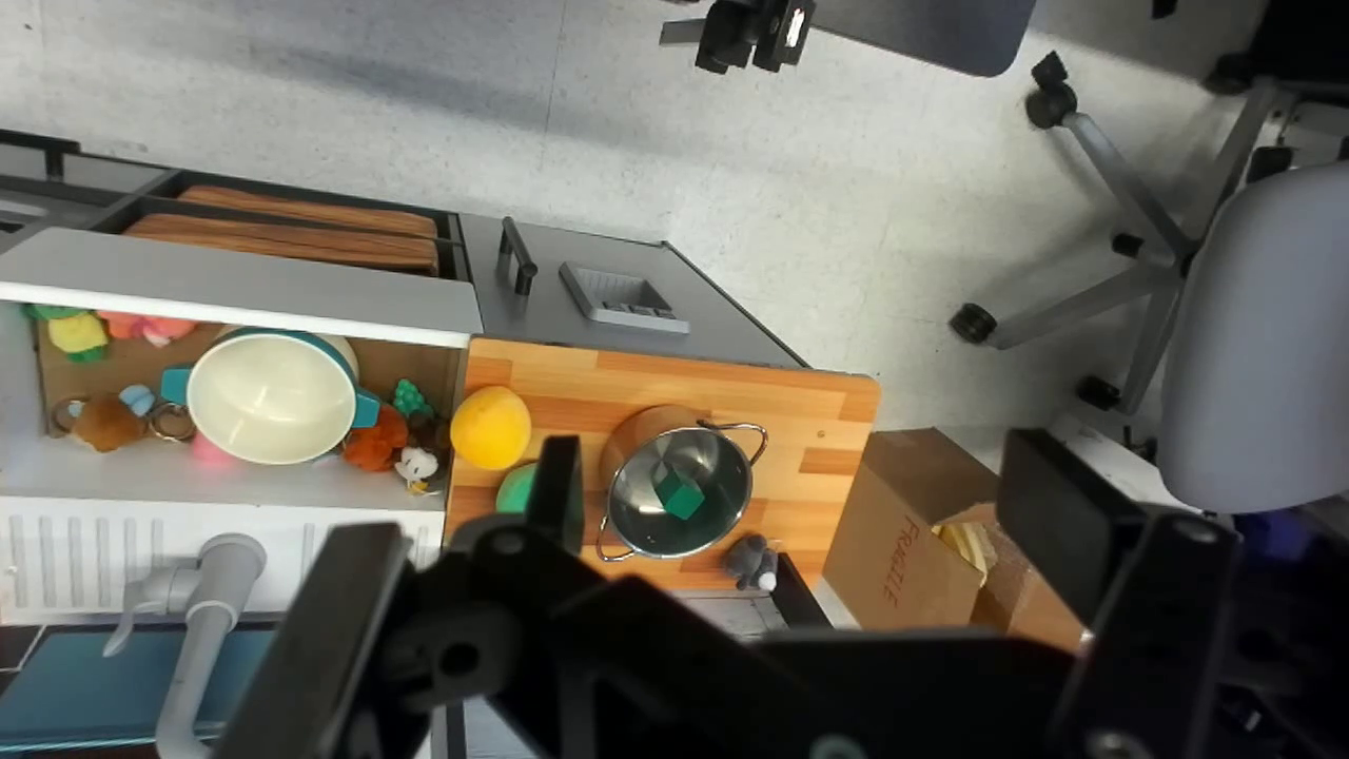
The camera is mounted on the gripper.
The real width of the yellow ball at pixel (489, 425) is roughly 2.4 in.
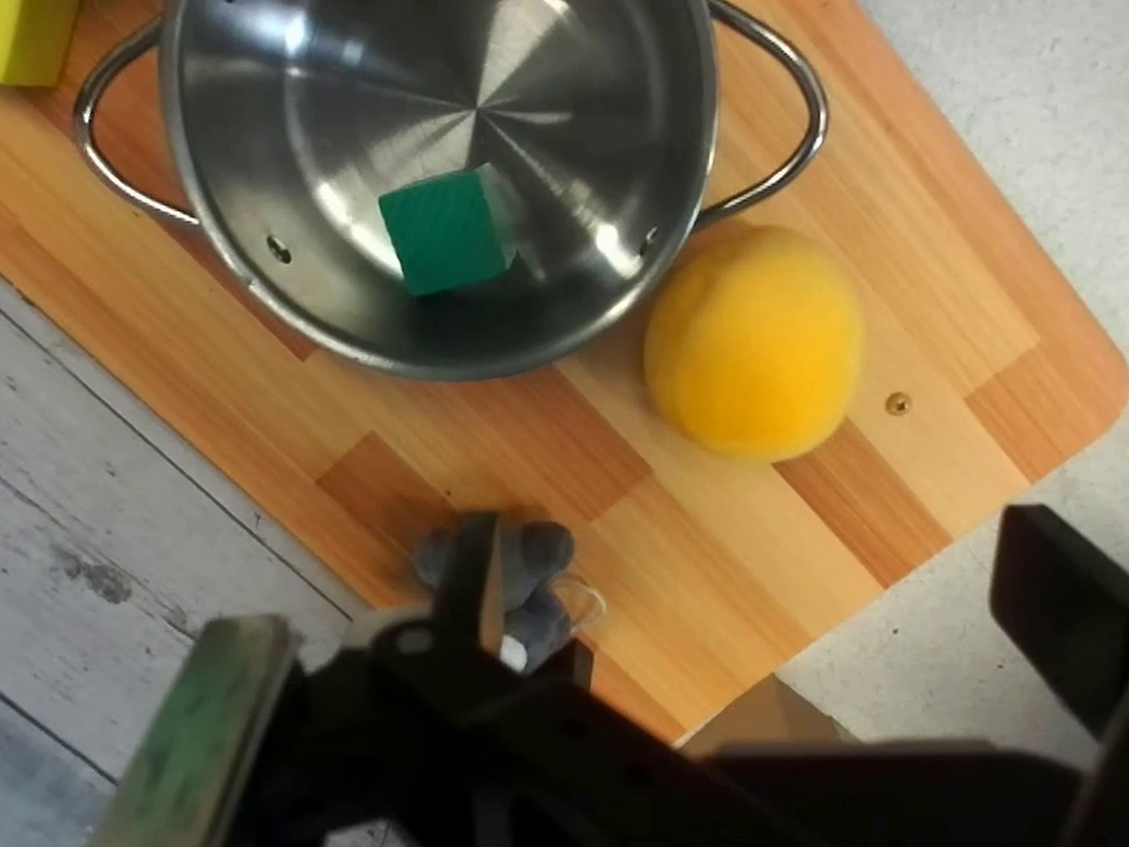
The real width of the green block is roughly 1.2 in.
